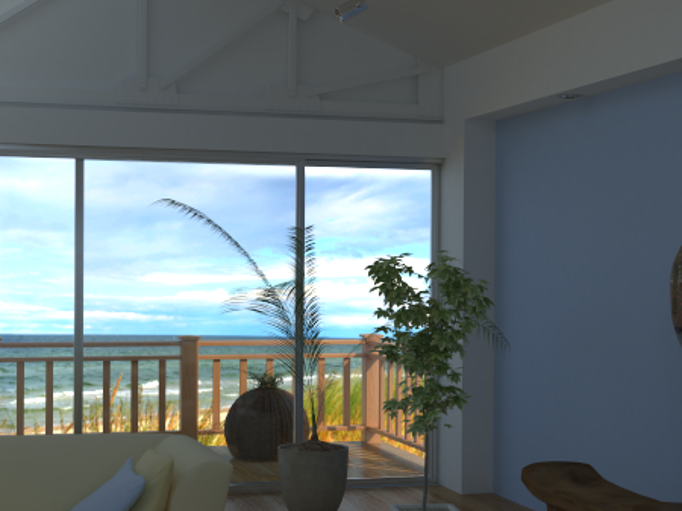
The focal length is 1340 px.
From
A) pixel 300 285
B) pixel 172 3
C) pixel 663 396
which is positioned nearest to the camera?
pixel 663 396

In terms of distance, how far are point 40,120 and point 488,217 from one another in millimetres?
2628

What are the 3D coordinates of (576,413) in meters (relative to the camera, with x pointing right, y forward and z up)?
(1.21, 6.87, -0.81)

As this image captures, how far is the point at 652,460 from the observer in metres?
6.12

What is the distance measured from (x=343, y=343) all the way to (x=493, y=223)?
1.15 metres

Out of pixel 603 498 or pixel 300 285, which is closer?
pixel 603 498

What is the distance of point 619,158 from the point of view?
6.46 metres

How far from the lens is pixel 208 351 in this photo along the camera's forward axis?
7.83 metres

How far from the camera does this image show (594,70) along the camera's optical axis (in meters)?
6.28

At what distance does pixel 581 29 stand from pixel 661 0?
758 mm

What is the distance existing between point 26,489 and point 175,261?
281 cm

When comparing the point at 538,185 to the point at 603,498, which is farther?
the point at 538,185

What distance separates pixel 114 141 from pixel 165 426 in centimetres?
166

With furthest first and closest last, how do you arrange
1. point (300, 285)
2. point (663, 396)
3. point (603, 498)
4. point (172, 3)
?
1. point (172, 3)
2. point (300, 285)
3. point (663, 396)
4. point (603, 498)

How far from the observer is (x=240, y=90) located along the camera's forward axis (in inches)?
312

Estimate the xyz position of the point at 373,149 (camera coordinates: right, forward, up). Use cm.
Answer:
(20, 804, 63)

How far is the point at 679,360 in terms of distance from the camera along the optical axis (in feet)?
19.3

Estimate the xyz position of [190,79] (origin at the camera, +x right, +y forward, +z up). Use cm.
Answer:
(-87, 784, 102)

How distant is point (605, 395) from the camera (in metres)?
6.57

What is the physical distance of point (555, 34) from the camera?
6.70m

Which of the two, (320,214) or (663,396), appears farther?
(320,214)

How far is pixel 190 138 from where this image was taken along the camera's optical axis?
7735mm

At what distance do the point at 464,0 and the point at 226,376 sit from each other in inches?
102
